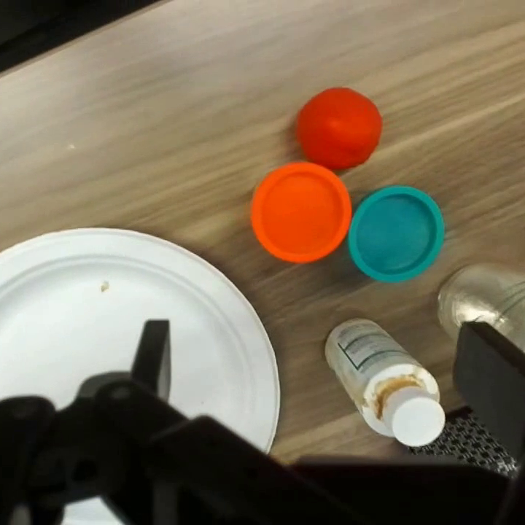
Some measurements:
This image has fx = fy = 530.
depth of the teal lid at <398, 227>	281 mm
farther item, the white bottle at <391, 387> vs the white plate at <39, 323>	the white plate
true width of the white bottle at <391, 387>	39 mm
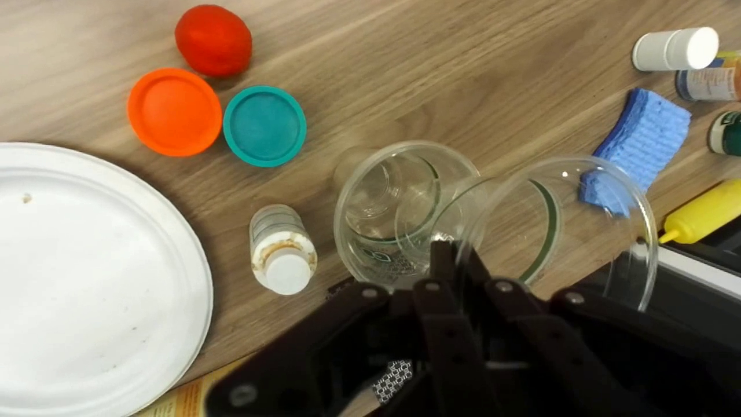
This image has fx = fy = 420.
depth of the teal lid at <263, 116>	268 mm
farther item, the white bottle at <281, 247> vs the white plate at <106, 291>	the white plate
